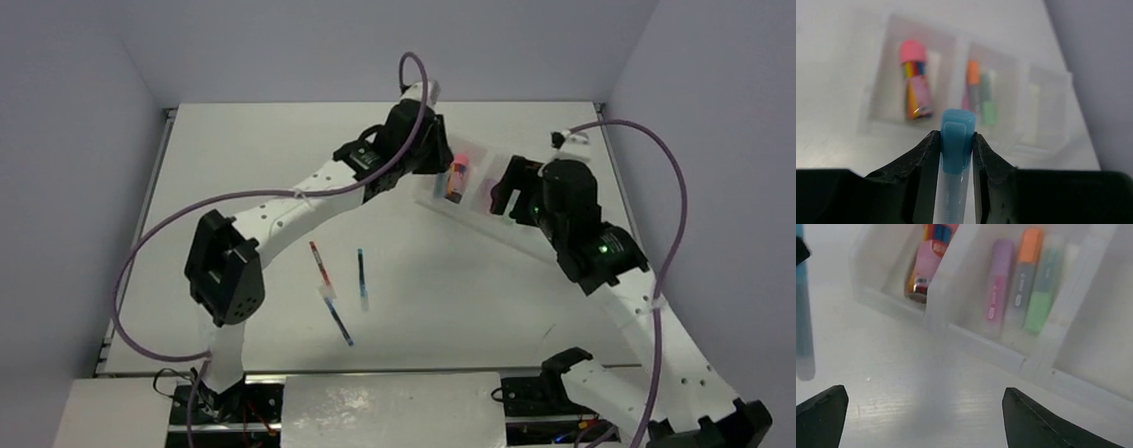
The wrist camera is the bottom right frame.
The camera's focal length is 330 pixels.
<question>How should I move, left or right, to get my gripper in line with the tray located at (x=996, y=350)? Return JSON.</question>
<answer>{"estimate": "right"}</answer>
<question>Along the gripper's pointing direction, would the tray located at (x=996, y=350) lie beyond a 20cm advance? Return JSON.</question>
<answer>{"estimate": false}</answer>
